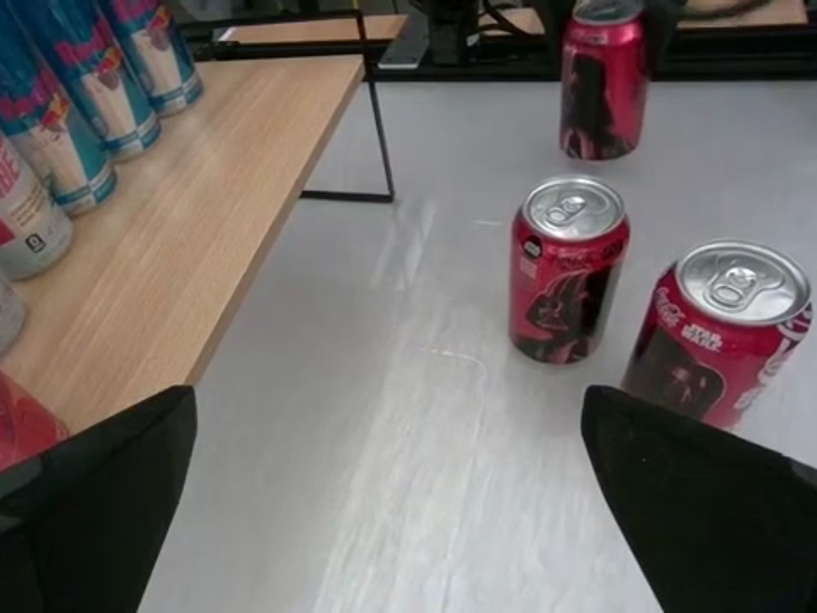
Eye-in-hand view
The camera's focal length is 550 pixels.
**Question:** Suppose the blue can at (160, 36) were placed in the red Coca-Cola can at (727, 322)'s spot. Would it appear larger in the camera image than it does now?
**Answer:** yes

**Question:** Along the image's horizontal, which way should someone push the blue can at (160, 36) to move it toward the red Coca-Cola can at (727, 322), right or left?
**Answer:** right

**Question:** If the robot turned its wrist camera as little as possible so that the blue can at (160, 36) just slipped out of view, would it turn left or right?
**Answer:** right

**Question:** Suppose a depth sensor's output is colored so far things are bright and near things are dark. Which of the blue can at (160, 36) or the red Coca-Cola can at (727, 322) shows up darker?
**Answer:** the red Coca-Cola can

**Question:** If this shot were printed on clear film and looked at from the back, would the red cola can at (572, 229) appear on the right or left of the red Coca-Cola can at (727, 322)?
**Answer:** right

